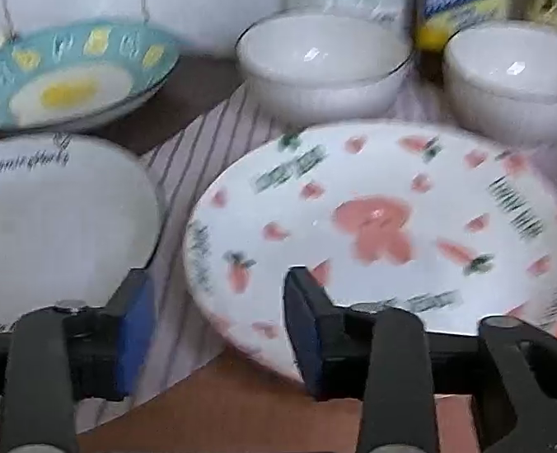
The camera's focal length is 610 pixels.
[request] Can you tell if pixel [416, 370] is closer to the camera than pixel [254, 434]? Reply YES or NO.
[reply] YES
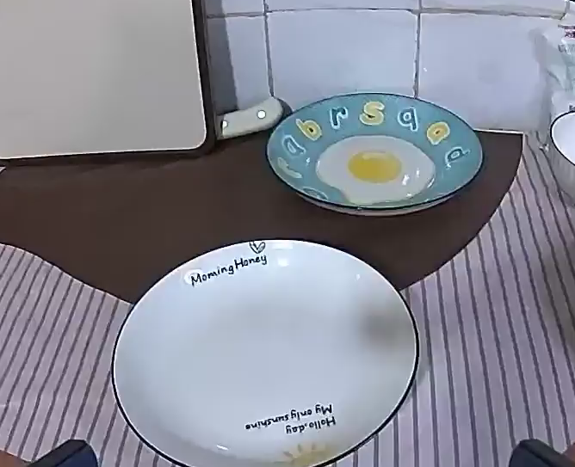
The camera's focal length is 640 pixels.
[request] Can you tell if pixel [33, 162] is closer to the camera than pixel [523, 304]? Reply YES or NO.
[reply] NO
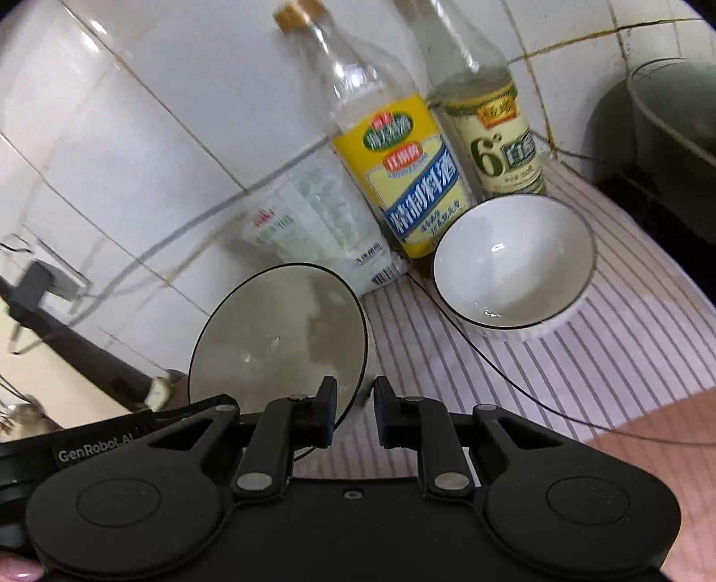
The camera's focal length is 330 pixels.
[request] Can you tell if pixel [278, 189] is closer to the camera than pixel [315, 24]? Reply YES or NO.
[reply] NO
